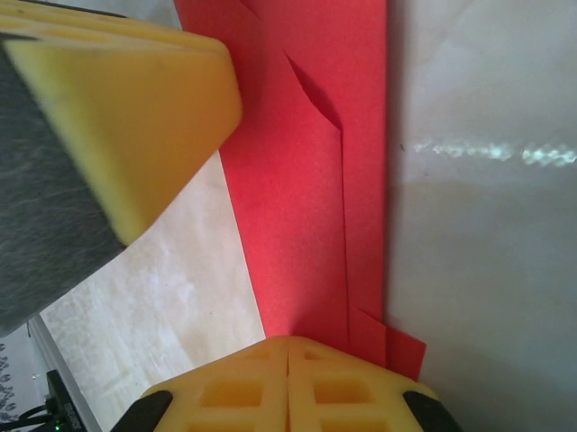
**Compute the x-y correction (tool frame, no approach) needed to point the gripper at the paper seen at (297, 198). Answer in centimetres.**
To center the paper seen at (297, 198) on the tool axis, the gripper moves 0.1 centimeters to the right and 4.1 centimeters up.

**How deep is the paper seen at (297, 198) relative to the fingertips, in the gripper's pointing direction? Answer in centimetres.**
In the pointing direction, the distance still to close between the jaws and the paper seen at (297, 198) is 0.7 centimeters.

